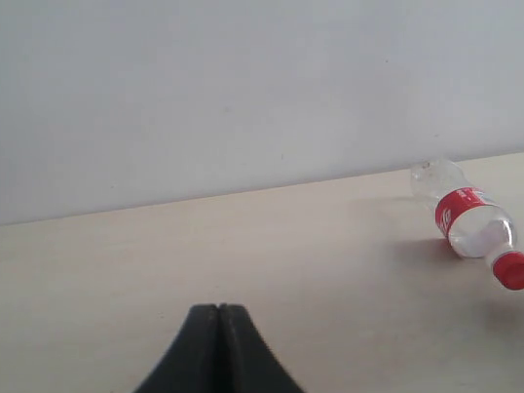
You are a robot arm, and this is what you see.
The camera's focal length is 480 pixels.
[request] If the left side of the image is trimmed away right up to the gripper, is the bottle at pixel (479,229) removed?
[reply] No.
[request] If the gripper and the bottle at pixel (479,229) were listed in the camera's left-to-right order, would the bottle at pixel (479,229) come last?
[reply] Yes.
